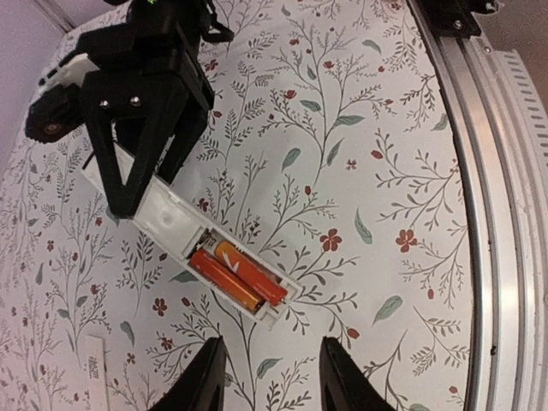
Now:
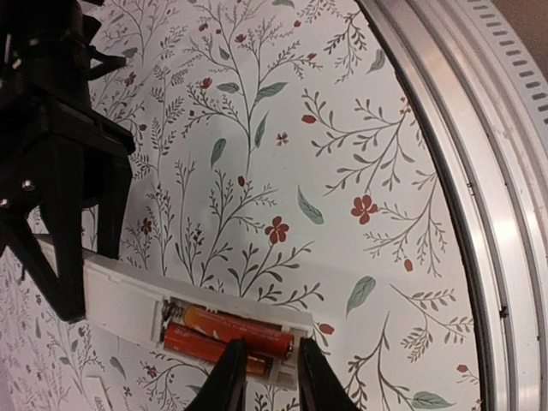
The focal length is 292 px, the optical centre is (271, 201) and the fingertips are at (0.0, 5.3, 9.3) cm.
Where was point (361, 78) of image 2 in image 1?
[426, 133]
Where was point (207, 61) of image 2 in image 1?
[294, 74]
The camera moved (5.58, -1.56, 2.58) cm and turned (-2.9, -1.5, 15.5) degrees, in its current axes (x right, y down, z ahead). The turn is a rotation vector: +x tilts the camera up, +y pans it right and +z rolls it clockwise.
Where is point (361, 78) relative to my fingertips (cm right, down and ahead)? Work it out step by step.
Match in image 1: (426, 133)
Lens distortion: too large to triangulate
Depth by eye ≈ 20.8 cm
Right of the camera ≈ 7.1 cm
Down from the camera ≈ -9.6 cm
Offset = (right, down, depth) − fingertips = (7.1, -9.6, 20.8) − (0.0, 5.3, 9.3) = (7.1, -14.9, 11.5) cm
Between the fingers? no
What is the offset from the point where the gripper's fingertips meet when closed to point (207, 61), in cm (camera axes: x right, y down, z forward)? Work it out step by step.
Match in image 1: (294, 74)
Lens distortion: too large to triangulate
Depth by eye ≈ 26.0 cm
Right of the camera ≈ -6.3 cm
Down from the camera ≈ -13.7 cm
Offset = (right, down, depth) − fingertips = (-6.3, -13.7, 26.0) − (0.0, 5.3, 9.3) = (-6.3, -19.0, 16.7) cm
Between the fingers? no
